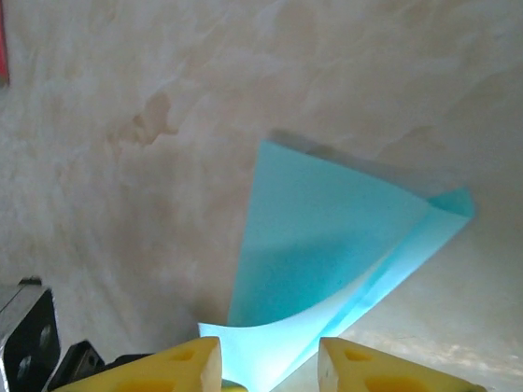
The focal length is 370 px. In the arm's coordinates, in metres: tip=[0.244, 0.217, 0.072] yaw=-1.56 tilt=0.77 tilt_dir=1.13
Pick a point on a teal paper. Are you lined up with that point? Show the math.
Teal paper: at (337, 235)
Where the gripper would land if it went straight down: (377, 290)
Gap right in the image ≈ -0.018 m
Gap up in the image ≈ 0.019 m
Image right, in the arm's axes = (cos(yaw), sin(yaw)) = (cos(-1.56), sin(-1.56)) = (0.011, -1.000)
Image up, in the arm's axes = (-sin(yaw), cos(yaw)) = (1.000, 0.011)
Move = gap right * image right + gap up * image up = -0.018 * (0.011, -1.000) + 0.019 * (1.000, 0.011) = (0.019, 0.018) m
New position = tip + move = (0.244, 0.217) + (0.019, 0.018) = (0.263, 0.235) m
Length of the move = sqrt(0.019^2 + 0.018^2) = 0.026 m
Lined up (within 0.02 m)? 0.026 >= 0.02, so no
